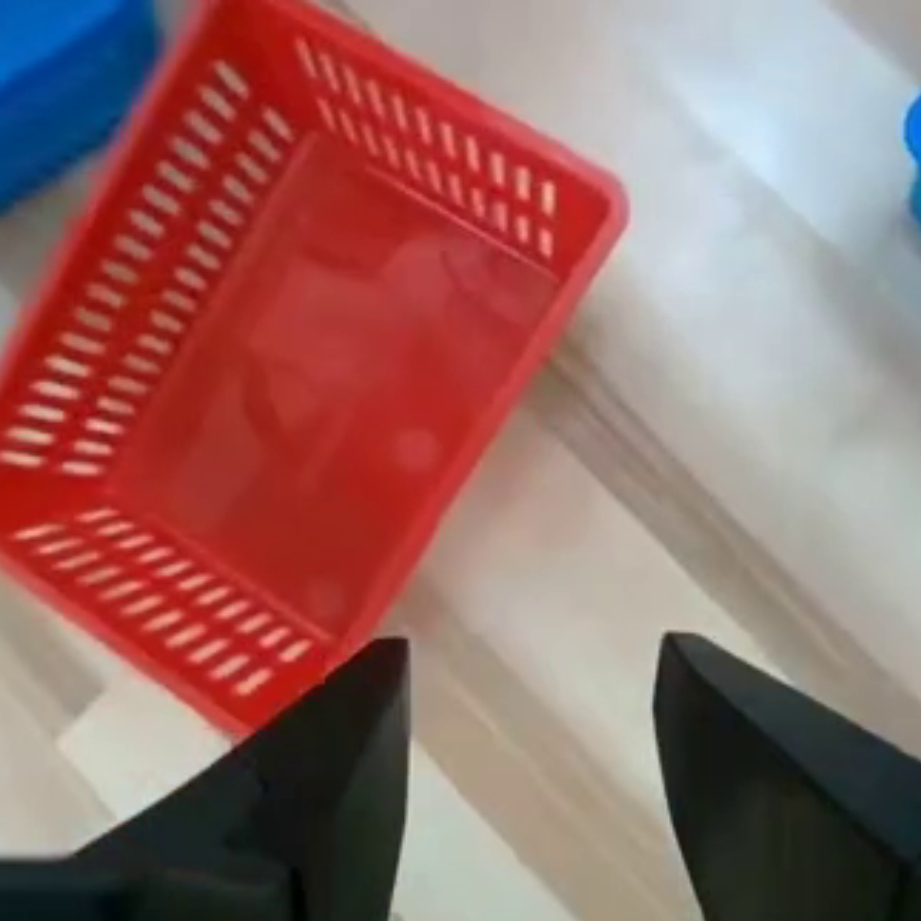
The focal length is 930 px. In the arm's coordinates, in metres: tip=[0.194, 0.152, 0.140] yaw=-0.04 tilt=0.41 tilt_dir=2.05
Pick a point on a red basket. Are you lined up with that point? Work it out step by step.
Red basket: pixel (340, 243)
Where the gripper would land: (608, 577)
Error right in the image ≈ -0.076 m
Error up in the image ≈ 0.097 m
Image right, in the arm's axes = (cos(yaw), sin(yaw)) = (cos(-0.04), sin(-0.04)) = (0.999, -0.040)
Image up, in the arm's axes = (-sin(yaw), cos(yaw)) = (0.040, 0.999)
Move = error right · image right + error up · image up = -0.076 · (0.999, -0.040) + 0.097 · (0.040, 0.999) = (-0.072, 0.100) m
New position = tip + move = (0.194, 0.152) + (-0.072, 0.100) = (0.122, 0.252) m
Distance to move = √((-0.072)² + 0.100²) = 0.123 m
Lined up (within 0.02 m)? 0.123 ≥ 0.02, so no
